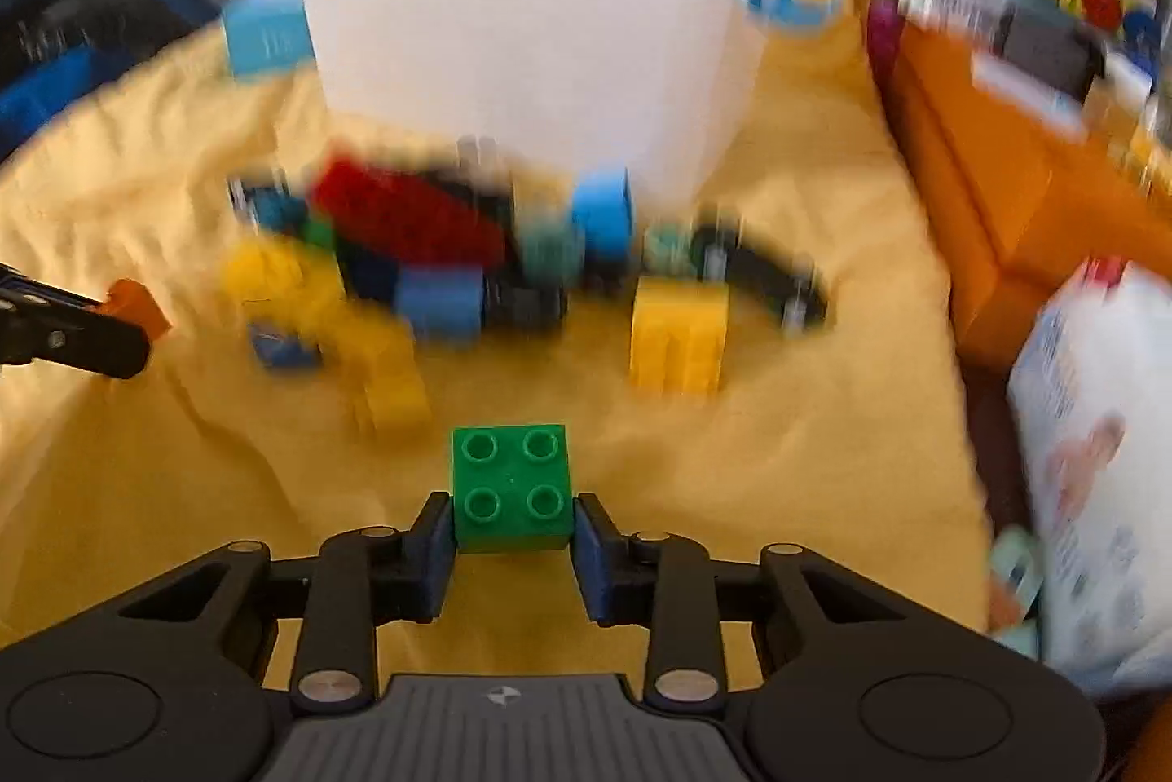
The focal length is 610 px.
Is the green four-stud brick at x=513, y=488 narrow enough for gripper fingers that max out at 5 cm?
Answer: Yes
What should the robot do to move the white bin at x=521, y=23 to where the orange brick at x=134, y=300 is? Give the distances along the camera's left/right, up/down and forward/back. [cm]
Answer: Left by 15.0 cm, down by 12.5 cm and back by 3.7 cm
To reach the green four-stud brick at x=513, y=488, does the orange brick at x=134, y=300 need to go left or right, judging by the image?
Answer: Right
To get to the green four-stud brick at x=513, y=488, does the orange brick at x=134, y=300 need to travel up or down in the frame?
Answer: Down
